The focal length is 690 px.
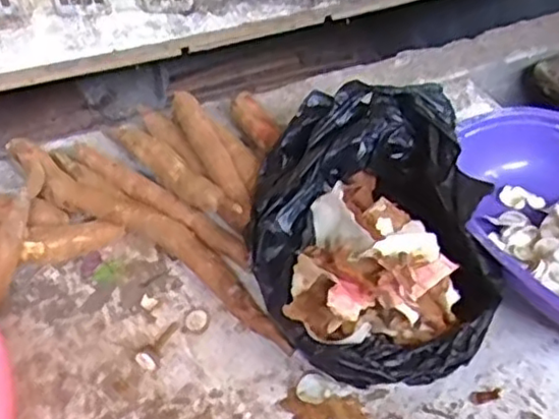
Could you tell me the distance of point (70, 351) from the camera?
24.31 inches

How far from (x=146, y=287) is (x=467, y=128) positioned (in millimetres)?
367

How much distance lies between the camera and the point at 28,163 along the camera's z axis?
28.07 inches

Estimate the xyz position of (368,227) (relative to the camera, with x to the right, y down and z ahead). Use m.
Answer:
(0.079, 0.016, 0.621)

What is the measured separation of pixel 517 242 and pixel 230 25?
0.47 metres

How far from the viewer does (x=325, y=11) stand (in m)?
0.96

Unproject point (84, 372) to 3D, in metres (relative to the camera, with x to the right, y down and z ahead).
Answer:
(-0.168, 0.140, 0.602)

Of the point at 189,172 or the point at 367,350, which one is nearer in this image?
the point at 367,350

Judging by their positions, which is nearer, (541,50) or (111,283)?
(111,283)

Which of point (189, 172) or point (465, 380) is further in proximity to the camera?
point (189, 172)

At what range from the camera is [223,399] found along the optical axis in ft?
1.92

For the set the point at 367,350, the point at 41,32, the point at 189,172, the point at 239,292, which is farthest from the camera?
the point at 41,32

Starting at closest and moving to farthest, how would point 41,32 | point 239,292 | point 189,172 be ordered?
point 239,292 → point 189,172 → point 41,32

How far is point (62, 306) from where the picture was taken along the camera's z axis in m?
0.65

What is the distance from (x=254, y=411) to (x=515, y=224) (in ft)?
1.04

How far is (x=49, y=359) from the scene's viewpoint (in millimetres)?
610

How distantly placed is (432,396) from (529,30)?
0.56 metres

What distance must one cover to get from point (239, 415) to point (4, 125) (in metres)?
1.17

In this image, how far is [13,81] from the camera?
2.742 feet

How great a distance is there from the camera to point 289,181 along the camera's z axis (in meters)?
0.64

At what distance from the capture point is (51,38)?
893mm

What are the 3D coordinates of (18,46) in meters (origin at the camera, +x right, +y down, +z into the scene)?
(-0.333, -0.209, 0.876)

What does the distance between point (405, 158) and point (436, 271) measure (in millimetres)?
137
